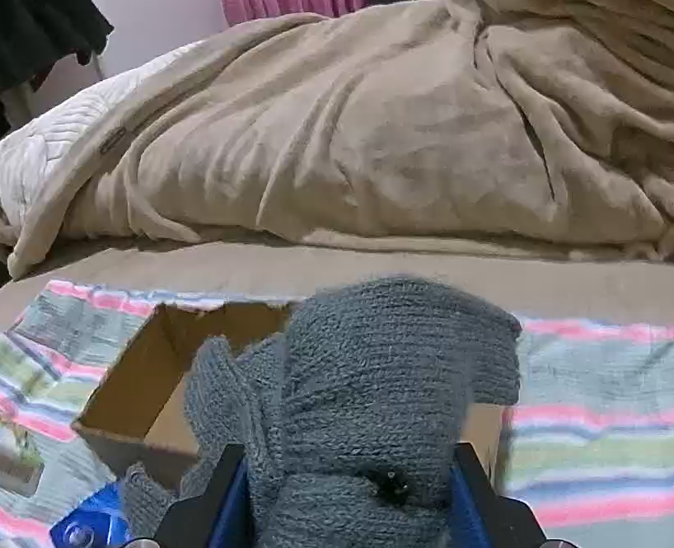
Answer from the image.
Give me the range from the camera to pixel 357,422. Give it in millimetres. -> about 101 millimetres
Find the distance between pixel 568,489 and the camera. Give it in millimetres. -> about 236 millimetres
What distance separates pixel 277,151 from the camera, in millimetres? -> about 559 millimetres
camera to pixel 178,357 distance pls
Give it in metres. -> about 0.388 metres
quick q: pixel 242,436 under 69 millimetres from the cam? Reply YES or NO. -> NO
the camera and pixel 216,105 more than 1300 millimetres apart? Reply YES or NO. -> NO
